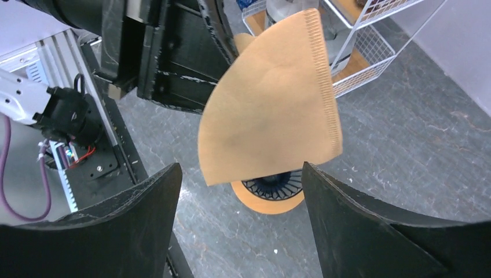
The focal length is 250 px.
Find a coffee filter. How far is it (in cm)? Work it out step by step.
Position in the image: (272, 110)
Edge pixels: (204, 108), (332, 84)
Apparent size = sqrt((332 - 204)^2 + (108 - 84)^2) = 130 px
Actual size ≈ 8.4 cm
Depth = focal length * actual size / apparent size = 250 * 8.4 / 130 = 16.2 cm
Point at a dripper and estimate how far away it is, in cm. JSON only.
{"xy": [278, 186], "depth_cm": 34.0}
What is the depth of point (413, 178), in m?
0.499
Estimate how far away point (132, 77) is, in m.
0.147
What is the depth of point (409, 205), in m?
0.482
